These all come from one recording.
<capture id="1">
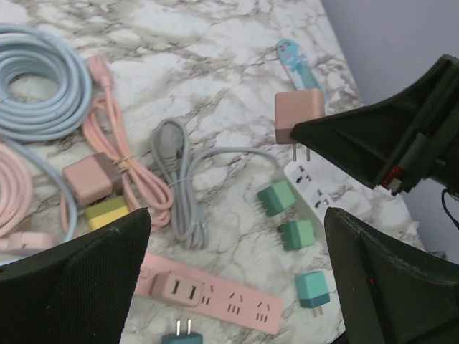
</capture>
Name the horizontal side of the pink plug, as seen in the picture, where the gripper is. right
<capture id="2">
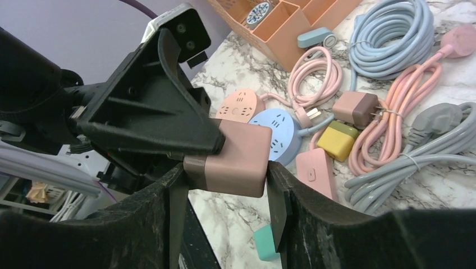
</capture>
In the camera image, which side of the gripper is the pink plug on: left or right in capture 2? right
